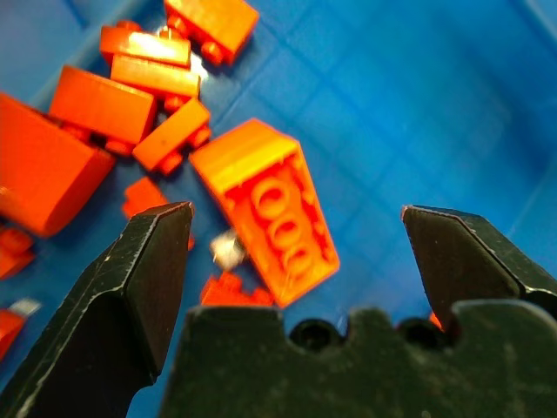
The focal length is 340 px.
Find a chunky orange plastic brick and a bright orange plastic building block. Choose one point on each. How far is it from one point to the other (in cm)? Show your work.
Chunky orange plastic brick: at (163, 48), depth: about 12.6 cm
Bright orange plastic building block: at (254, 170), depth: about 11.7 cm
Difference across the image: about 5.8 cm
Depth difference = 12.6 - 11.7 = 0.9 cm
Straight-line distance = sqrt(difference across the image^2 + depth difference^2) = sqrt(5.8^2 + 0.9^2) = 5.9 cm
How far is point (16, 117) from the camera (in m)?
0.103
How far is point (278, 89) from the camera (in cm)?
16.3
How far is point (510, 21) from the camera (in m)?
0.178
